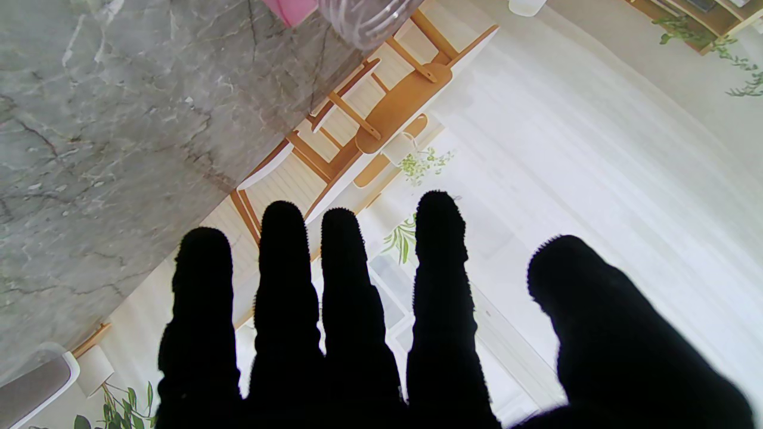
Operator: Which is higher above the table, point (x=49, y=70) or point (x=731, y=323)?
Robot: point (x=731, y=323)
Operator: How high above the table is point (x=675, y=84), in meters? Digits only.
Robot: 0.336
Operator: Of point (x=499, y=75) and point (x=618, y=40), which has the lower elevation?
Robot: point (x=499, y=75)
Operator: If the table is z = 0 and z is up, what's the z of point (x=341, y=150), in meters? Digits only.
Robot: 0.082
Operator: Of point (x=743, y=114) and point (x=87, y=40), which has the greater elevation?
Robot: point (x=743, y=114)
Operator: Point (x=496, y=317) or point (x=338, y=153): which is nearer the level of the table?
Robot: point (x=338, y=153)
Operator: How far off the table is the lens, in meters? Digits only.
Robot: 0.174
